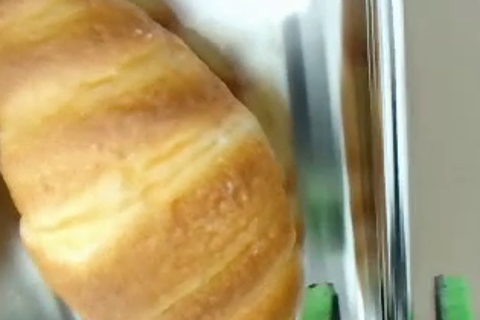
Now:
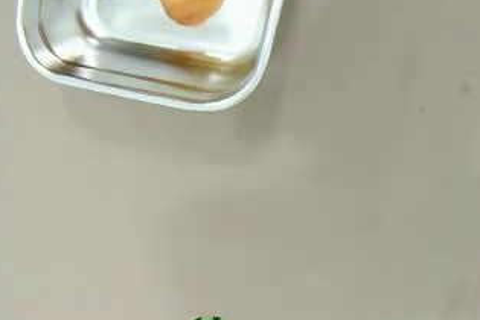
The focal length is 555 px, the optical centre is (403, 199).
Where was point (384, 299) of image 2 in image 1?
out of view
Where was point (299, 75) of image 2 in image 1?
out of view
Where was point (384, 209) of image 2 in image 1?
out of view
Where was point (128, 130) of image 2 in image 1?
out of view
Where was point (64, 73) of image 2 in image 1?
out of view
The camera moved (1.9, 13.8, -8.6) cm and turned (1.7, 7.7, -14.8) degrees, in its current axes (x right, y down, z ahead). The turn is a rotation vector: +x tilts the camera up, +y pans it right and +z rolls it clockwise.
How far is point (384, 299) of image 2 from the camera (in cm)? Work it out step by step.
Match in image 1: out of view, so can't triangulate
Estimated depth ~ 35.0 cm
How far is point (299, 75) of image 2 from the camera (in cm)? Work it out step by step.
Match in image 1: out of view, so can't triangulate
Estimated depth ~ 28.4 cm
